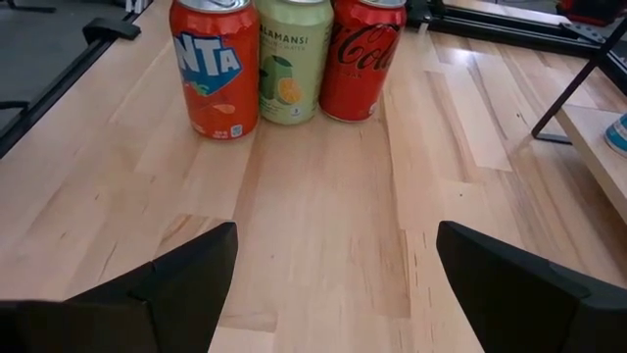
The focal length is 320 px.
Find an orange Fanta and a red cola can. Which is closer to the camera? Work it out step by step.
Orange Fanta: at (214, 25), depth ≈ 21.9 cm
Red cola can: at (368, 24), depth ≈ 26.2 cm
Compare the depths: 21.9 < 26.2
Closer: orange Fanta
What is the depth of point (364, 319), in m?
0.22
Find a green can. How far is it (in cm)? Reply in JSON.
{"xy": [297, 20], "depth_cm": 24.6}
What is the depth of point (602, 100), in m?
0.46
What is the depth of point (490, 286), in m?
0.08
